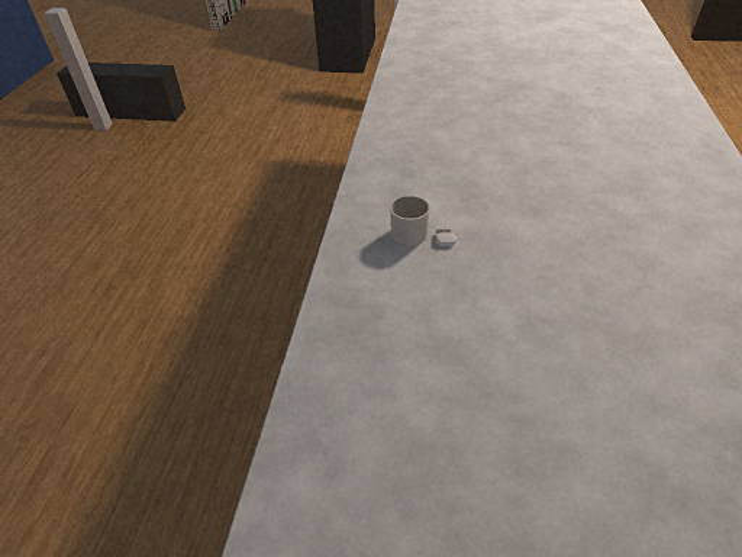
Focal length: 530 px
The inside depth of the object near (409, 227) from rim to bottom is 4.3 cm.
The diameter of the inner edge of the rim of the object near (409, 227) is 5.3 cm.
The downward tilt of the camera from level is 45°.
